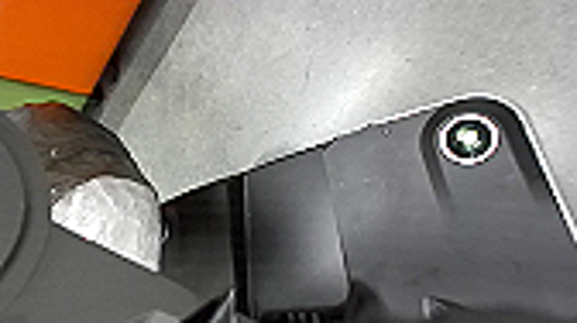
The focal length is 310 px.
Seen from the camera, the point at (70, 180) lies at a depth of 0.337 metres.
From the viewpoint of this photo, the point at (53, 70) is 0.995 metres away.
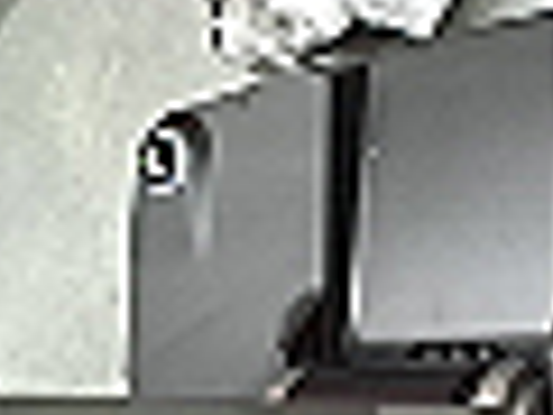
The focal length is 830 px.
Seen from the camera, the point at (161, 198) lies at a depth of 0.760 metres.
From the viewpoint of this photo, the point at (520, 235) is 0.560 metres away.
